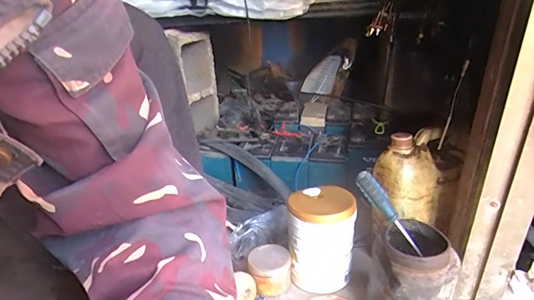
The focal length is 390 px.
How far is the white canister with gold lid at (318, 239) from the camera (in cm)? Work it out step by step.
Endpoints: (322, 185), (322, 294)
Physical size ≈ 21.3 cm
Apparent size = 294 - 185 = 109 px
Depth = focal length * physical size / apparent size = 390 * 21.3 / 109 = 76.2 cm
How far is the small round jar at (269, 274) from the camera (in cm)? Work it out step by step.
Endpoints: (269, 244), (269, 297)
Physical size ≈ 10.6 cm
Apparent size = 297 - 244 = 53 px
Depth = focal length * physical size / apparent size = 390 * 10.6 / 53 = 78.0 cm
